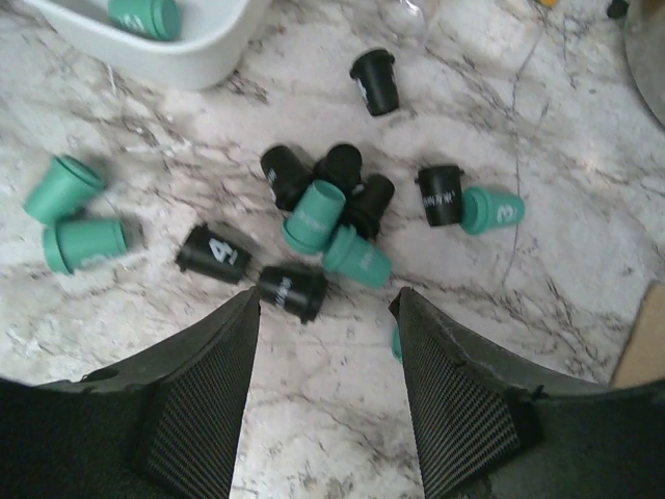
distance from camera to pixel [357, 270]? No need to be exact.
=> About 27 cm.
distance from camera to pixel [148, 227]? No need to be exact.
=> About 29 cm.
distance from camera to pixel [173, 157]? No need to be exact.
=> About 30 cm.
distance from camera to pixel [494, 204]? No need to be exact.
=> About 29 cm.
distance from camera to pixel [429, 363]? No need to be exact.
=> About 10 cm.
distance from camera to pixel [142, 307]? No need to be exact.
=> About 28 cm.
